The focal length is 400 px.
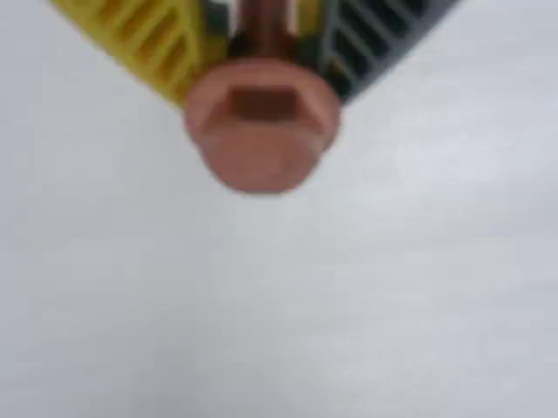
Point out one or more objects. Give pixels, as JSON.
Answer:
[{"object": "white sheet", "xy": [262, 314]}, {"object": "copper bolt", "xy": [262, 131]}]

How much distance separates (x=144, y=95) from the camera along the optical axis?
0.966ft

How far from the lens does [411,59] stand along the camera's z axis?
281mm
